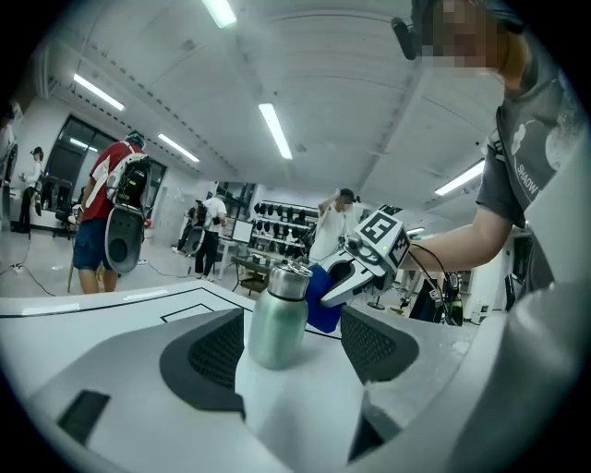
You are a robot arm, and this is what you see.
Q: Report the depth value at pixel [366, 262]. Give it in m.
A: About 0.224 metres.
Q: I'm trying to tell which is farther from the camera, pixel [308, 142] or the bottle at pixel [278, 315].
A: The farther one is pixel [308, 142].
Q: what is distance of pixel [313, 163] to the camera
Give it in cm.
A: Roughly 302.7 centimetres.
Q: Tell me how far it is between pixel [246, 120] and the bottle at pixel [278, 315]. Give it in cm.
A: Just about 297.3 centimetres.
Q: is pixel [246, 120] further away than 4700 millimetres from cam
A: No.
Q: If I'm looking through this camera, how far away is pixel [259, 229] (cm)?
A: Roughly 340.8 centimetres from the viewpoint.
